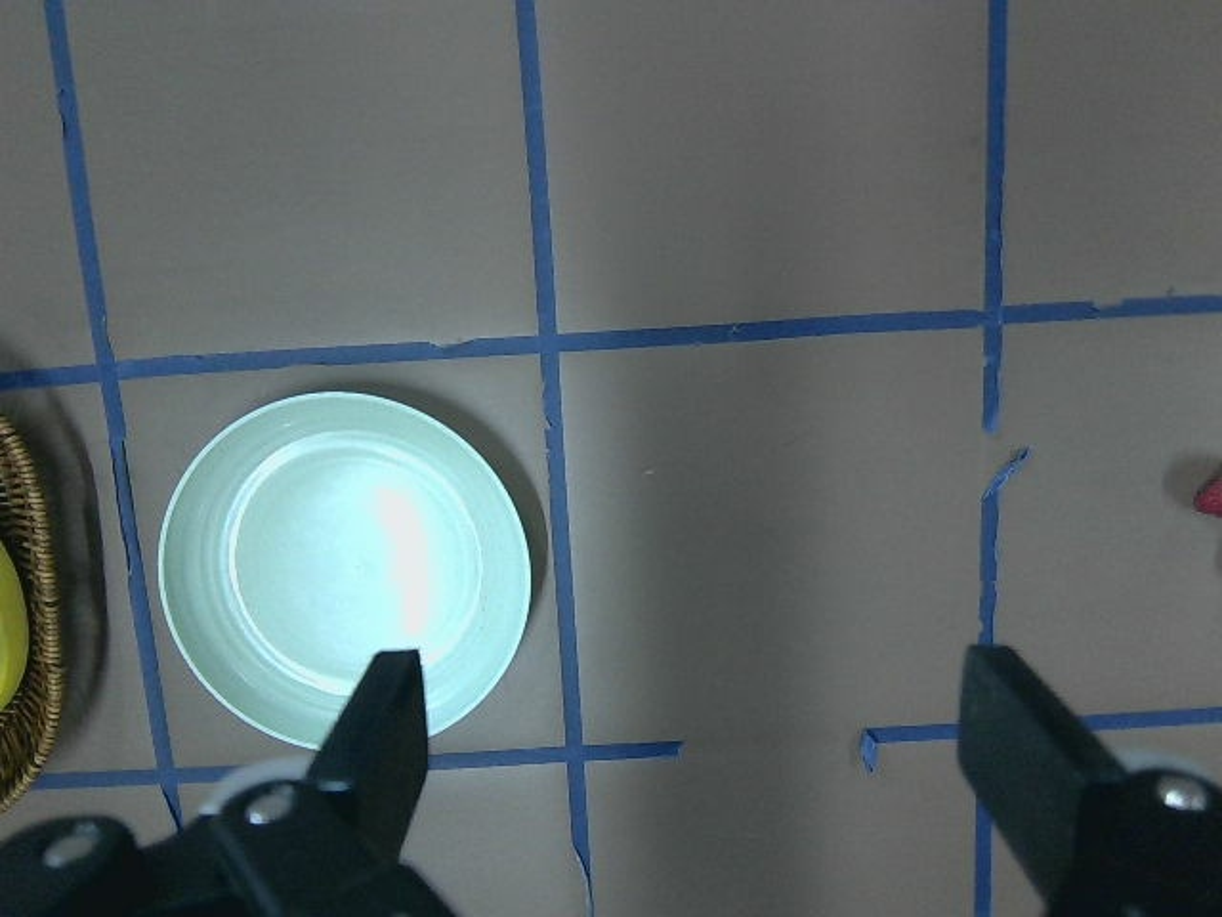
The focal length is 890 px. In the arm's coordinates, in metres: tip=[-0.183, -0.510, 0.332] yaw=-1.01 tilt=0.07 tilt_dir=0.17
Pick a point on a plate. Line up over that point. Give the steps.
Plate: pixel (337, 530)
Where the gripper would land: (645, 441)
Error right in the image ≈ -0.171 m
Error up in the image ≈ -0.046 m
Image right, in the arm's axes = (cos(yaw), sin(yaw)) = (cos(-1.01), sin(-1.01)) = (0.532, -0.847)
Image up, in the arm's axes = (-sin(yaw), cos(yaw)) = (0.847, 0.532)
Move = error right · image right + error up · image up = -0.171 · (0.532, -0.847) + (-0.046) · (0.847, 0.532) = (-0.130, 0.120) m
Target = tip + move = (-0.183, -0.510) + (-0.130, 0.120) = (-0.313, -0.390) m
Distance to move = √((-0.130)² + 0.120²) = 0.177 m
Lined up already (within 0.02 m)? 0.177 ≥ 0.02, so no
